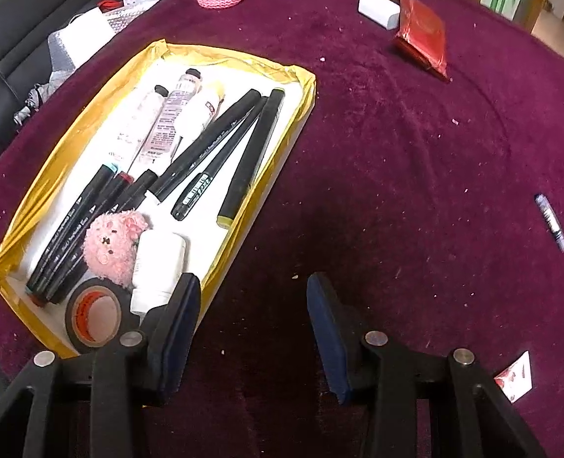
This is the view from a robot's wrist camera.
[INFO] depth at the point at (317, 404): 19 centimetres.
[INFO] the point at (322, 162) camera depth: 26 centimetres.
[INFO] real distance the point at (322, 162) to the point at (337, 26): 23 centimetres.
